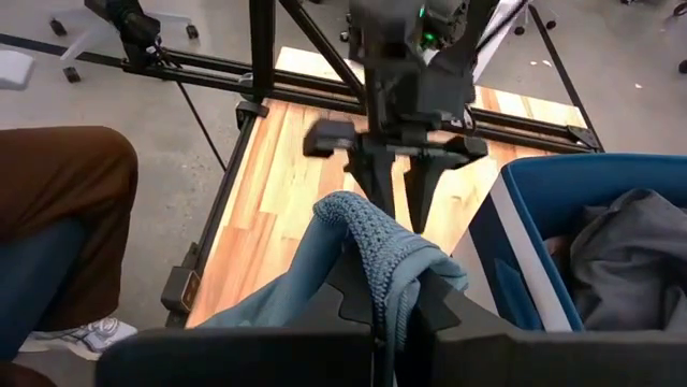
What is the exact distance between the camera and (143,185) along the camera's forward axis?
134.6cm

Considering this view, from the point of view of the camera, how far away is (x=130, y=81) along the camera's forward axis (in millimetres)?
1650

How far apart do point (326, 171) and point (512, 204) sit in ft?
1.192

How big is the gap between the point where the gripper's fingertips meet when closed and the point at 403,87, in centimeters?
23.9

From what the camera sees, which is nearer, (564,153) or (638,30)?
(564,153)

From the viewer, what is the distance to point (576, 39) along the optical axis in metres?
2.701

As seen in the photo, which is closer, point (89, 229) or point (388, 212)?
point (388, 212)

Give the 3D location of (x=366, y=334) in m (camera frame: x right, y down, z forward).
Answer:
(0.002, 0.014, 0.035)

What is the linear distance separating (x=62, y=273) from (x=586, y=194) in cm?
96.6

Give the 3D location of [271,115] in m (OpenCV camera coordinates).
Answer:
(-0.146, -0.157, 0.687)

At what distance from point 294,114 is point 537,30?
2.776 m

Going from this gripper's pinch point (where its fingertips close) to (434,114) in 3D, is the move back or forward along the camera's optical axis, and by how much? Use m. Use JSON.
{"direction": "forward", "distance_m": 0.197}

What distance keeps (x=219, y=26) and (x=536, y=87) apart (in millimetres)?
1989

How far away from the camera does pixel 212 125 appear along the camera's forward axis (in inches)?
62.23

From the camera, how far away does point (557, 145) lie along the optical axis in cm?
75.6

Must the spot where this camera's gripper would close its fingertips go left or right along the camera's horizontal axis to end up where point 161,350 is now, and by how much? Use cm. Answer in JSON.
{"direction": "left", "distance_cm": 2.9}

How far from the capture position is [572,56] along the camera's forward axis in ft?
8.300

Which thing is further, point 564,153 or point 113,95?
point 113,95

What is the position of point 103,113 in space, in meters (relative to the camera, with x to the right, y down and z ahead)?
(-1.062, -0.359, 1.512)

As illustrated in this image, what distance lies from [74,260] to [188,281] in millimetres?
529

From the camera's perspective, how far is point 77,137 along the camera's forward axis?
0.756 meters

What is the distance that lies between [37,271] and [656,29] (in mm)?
4431

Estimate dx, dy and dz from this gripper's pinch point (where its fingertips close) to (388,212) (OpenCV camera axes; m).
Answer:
(0.030, -0.002, 0.216)

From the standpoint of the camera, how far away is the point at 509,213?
0.332m

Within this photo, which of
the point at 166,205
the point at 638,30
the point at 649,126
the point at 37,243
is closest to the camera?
the point at 37,243

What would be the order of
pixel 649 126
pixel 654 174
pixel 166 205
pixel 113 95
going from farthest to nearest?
1. pixel 649 126
2. pixel 113 95
3. pixel 166 205
4. pixel 654 174

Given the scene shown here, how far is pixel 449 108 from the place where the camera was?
0.981 ft
